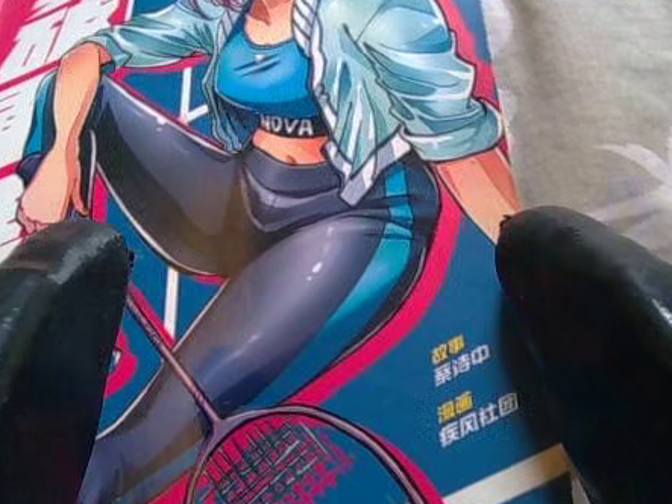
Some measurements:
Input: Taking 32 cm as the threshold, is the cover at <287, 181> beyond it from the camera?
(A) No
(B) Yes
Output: A
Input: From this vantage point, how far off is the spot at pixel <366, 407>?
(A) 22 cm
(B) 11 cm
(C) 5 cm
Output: B
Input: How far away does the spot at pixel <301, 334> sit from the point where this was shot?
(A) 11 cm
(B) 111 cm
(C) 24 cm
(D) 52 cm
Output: A
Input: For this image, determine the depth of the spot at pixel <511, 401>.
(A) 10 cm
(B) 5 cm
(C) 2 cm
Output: A
